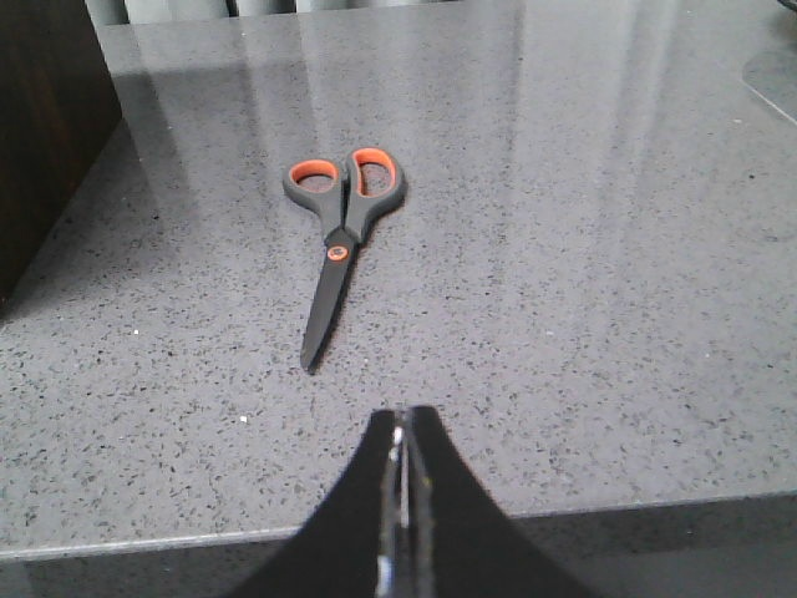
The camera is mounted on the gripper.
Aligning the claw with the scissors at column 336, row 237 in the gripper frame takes 1.4 inches left and 1.0 inches down.
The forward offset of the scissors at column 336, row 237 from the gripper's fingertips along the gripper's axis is 9.3 inches.
